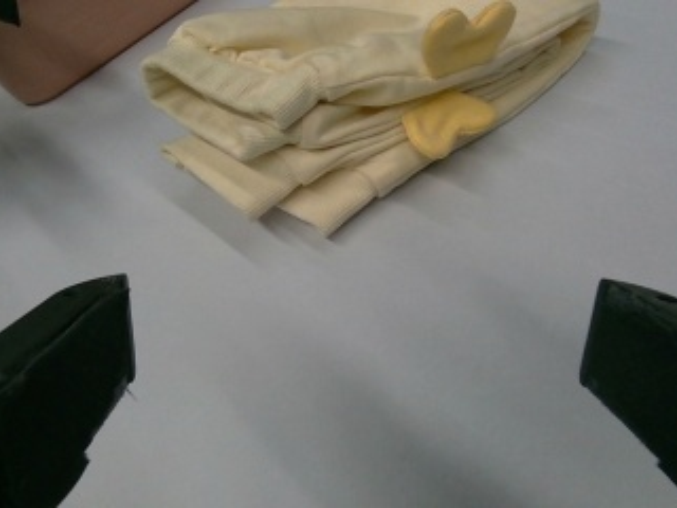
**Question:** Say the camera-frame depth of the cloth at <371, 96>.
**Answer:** about 201 millimeters

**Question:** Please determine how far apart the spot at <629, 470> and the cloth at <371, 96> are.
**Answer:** about 163 millimeters

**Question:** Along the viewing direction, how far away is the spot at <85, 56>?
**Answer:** about 371 millimeters

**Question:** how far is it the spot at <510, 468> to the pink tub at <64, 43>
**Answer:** about 419 millimeters

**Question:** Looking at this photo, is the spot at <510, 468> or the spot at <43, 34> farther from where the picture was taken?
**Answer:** the spot at <43, 34>

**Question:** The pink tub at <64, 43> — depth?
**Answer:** about 355 millimeters

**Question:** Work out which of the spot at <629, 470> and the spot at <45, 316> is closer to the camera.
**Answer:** the spot at <45, 316>

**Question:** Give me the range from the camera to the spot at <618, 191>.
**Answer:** about 198 millimeters

